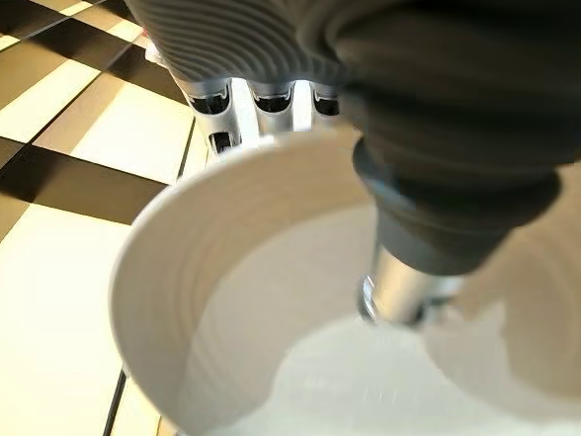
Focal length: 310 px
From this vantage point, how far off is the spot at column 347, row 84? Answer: I'd say 6.2 cm.
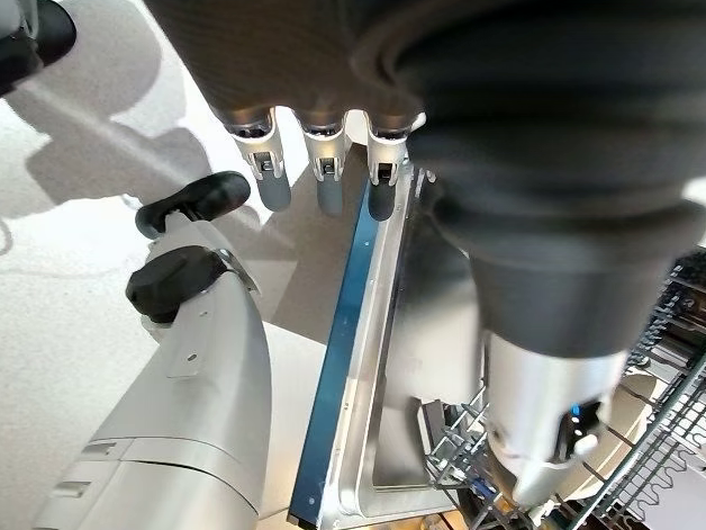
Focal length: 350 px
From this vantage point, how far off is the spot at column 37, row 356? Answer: I'd say 61.2 cm.
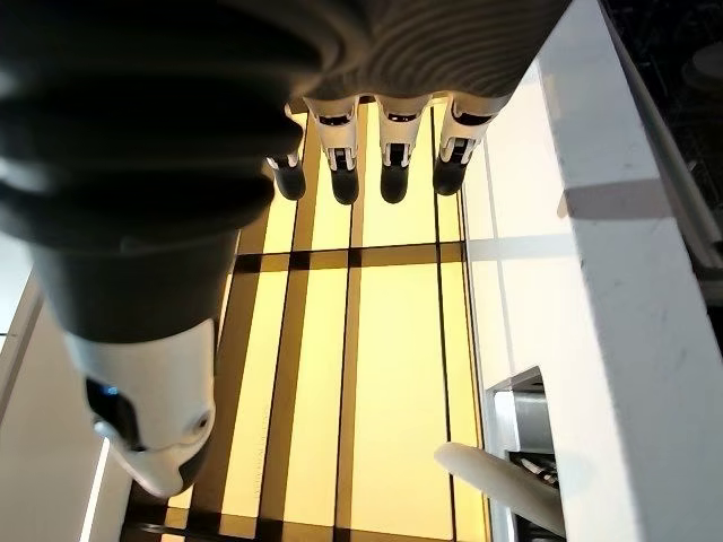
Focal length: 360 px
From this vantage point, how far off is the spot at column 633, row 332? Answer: I'd say 14.0 cm.
